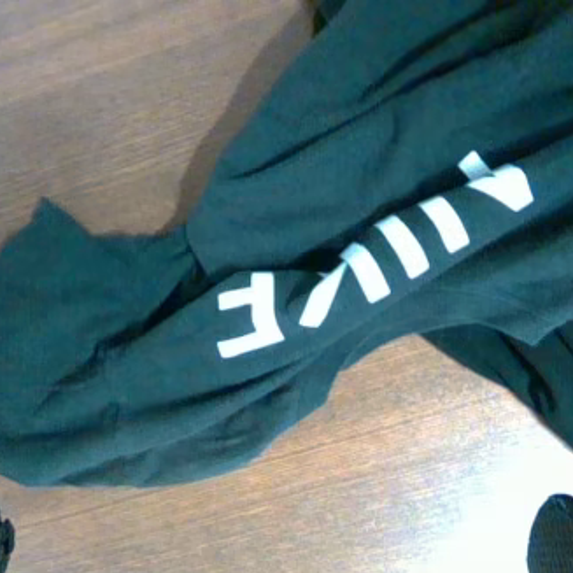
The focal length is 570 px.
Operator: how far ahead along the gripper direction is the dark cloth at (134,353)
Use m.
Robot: 0.285 meters
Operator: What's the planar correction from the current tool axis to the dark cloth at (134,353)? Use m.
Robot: left 0.096 meters, down 0.123 meters
